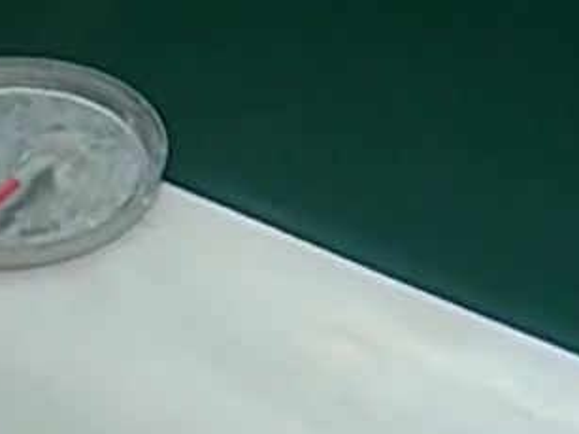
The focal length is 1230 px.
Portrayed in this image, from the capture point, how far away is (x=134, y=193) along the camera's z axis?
0.502 metres

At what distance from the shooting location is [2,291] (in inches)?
17.85

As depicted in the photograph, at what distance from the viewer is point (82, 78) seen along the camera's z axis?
1.816ft

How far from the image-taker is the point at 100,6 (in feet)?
6.372

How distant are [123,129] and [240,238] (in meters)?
0.088

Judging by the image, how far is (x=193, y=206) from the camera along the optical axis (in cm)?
49.5

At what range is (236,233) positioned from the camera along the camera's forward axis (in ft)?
1.581

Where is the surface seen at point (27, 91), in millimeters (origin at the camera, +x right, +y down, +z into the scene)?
(-119, -57, 548)

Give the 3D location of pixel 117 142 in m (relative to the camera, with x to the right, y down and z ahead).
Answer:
(-0.074, -0.032, 0.527)

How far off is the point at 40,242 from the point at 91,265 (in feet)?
0.076

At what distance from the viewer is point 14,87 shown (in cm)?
54.8

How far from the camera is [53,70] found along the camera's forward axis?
554mm

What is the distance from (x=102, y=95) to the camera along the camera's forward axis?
1.812ft

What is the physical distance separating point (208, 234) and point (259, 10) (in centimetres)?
159.8

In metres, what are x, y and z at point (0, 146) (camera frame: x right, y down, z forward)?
(-0.124, -0.030, 0.519)
